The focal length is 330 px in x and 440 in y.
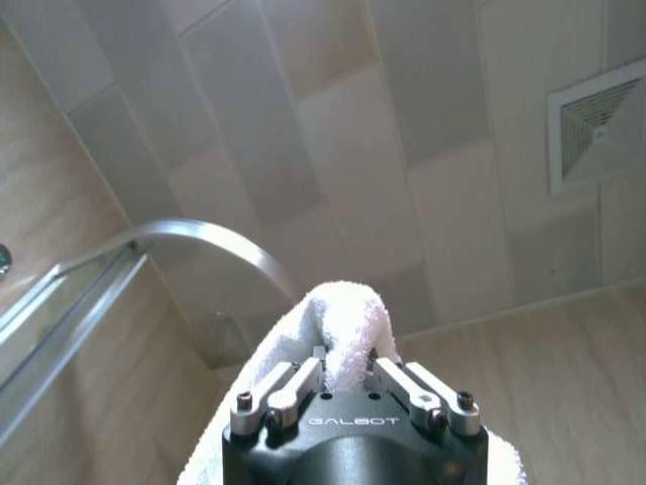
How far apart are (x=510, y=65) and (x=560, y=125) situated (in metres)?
0.238

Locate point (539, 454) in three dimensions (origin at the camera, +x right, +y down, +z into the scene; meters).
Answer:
(0.677, 0.492, 1.036)

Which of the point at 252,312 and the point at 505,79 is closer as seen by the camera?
the point at 505,79

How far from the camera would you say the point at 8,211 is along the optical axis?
1.125m

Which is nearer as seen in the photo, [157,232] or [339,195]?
[157,232]

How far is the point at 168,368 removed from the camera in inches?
60.61

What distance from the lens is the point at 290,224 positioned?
54.75 inches

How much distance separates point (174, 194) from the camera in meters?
1.415

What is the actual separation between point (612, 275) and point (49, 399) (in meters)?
2.054

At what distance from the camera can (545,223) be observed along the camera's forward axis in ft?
4.003

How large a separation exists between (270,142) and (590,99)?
1076 mm

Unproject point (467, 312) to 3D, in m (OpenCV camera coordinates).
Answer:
(0.618, 0.213, 1.435)

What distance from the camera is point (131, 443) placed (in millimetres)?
1309

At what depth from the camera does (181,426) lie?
1.529 meters

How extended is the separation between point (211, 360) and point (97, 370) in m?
0.418

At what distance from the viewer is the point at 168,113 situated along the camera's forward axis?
126.8 cm

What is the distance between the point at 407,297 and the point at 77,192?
143.1cm

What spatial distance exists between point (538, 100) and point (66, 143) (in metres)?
1.790

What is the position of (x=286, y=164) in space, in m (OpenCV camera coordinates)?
(-0.158, -0.244, 1.281)

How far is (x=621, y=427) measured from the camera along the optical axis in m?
0.995
